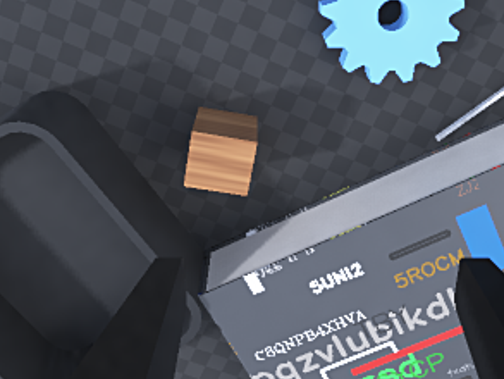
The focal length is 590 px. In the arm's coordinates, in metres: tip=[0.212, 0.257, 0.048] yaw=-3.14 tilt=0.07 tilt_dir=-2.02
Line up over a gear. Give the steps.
Gear: at (411, 23)
Going straight down, the gripper lands at: (291, 98)
Gap right in the image ≈ 0.047 m
Gap up in the image ≈ 0.035 m
Image right, in the arm's axes = (cos(yaw), sin(yaw)) = (cos(-3.14), sin(-3.14)) = (-1.000, -0.002)
Image up, in the arm's axes = (-sin(yaw), cos(yaw)) = (0.002, -1.000)
Move = gap right * image right + gap up * image up = 0.047 * (-1.000, -0.002) + 0.035 * (0.002, -1.000) = (-0.047, -0.035) m
Target = tip + move = (0.212, 0.257) + (-0.047, -0.035) = (0.165, 0.222) m
Length of the move = sqrt((-0.047)^2 + (-0.035)^2) = 0.059 m
Lined up before the move (within 0.02 m)? 0.059 >= 0.02, so no
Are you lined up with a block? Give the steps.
Block: at (222, 150)
Going straight down, the gripper lands at: (291, 98)
Gap right in the image ≈ -0.028 m
Gap up in the image ≈ -0.012 m
Image right, in the arm's axes = (cos(yaw), sin(yaw)) = (cos(-3.14), sin(-3.14)) = (-1.000, -0.002)
Image up, in the arm's axes = (-sin(yaw), cos(yaw)) = (0.002, -1.000)
Move = gap right * image right + gap up * image up = -0.028 * (-1.000, -0.002) + (-0.012) * (0.002, -1.000) = (0.028, 0.012) m
Target = tip + move = (0.212, 0.257) + (0.028, 0.012) = (0.240, 0.269) m
Length of the move = sqrt(0.028^2 + 0.012^2) = 0.030 m
Lined up (within 0.02 m)? 0.030 >= 0.02, so no
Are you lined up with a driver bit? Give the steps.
Driver bit: at (489, 100)
Going straight down, the gripper lands at: (291, 98)
Gap right in the image ≈ 0.087 m
Gap up in the image ≈ -0.001 m
Image right, in the arm's axes = (cos(yaw), sin(yaw)) = (cos(-3.14), sin(-3.14)) = (-1.000, -0.002)
Image up, in the arm's axes = (-sin(yaw), cos(yaw)) = (0.002, -1.000)
Move = gap right * image right + gap up * image up = 0.087 * (-1.000, -0.002) + (-0.001) * (0.002, -1.000) = (-0.087, 0.001) m
Target = tip + move = (0.212, 0.257) + (-0.087, 0.001) = (0.125, 0.258) m
Length of the move = sqrt((-0.087)^2 + 0.001^2) = 0.087 m
Lined up (within 0.02 m)? 0.087 >= 0.02, so no
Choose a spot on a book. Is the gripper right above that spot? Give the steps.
Book: at (398, 347)
Going straight down, the gripper lands at: (291, 98)
Gap right in the image ≈ 0.048 m
Gap up in the image ≈ -0.106 m
Image right, in the arm's axes = (cos(yaw), sin(yaw)) = (cos(-3.14), sin(-3.14)) = (-1.000, -0.002)
Image up, in the arm's axes = (-sin(yaw), cos(yaw)) = (0.002, -1.000)
Move = gap right * image right + gap up * image up = 0.048 * (-1.000, -0.002) + (-0.106) * (0.002, -1.000) = (-0.048, 0.106) m
Target = tip + move = (0.212, 0.257) + (-0.048, 0.106) = (0.164, 0.363) m
Length of the move = sqrt((-0.048)^2 + 0.106^2) = 0.116 m
Lined up (within 0.02 m)? 0.116 >= 0.02, so no
